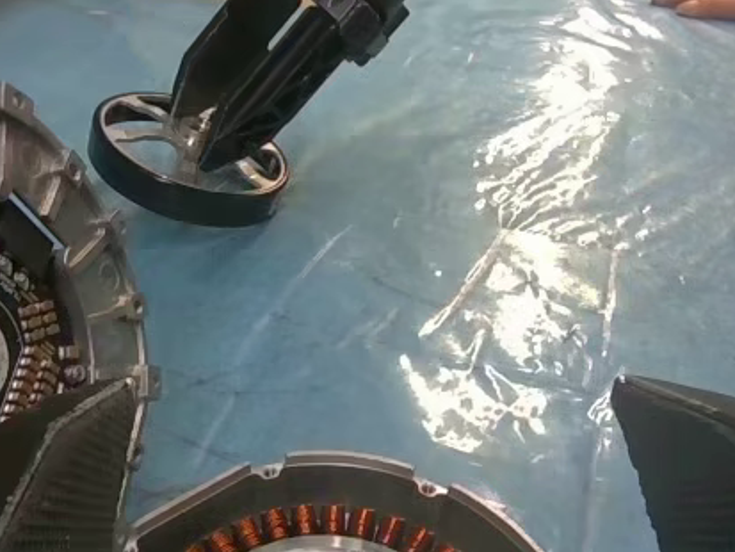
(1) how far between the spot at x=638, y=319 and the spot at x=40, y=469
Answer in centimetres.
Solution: The distance of the spot at x=638, y=319 from the spot at x=40, y=469 is about 22.4cm.
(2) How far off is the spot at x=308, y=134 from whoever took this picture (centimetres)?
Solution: The camera depth at the spot at x=308, y=134 is 36.1cm.
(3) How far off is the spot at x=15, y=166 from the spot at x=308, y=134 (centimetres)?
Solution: Taking depth into account, the spot at x=308, y=134 and the spot at x=15, y=166 are 24.8cm apart.
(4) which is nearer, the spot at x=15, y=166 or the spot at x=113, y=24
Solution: Out of the spot at x=15, y=166 and the spot at x=113, y=24, closest to the camera is the spot at x=15, y=166.
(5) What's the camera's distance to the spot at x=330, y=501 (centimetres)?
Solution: From the viewpoint of this photo, the spot at x=330, y=501 is 14.5cm away.
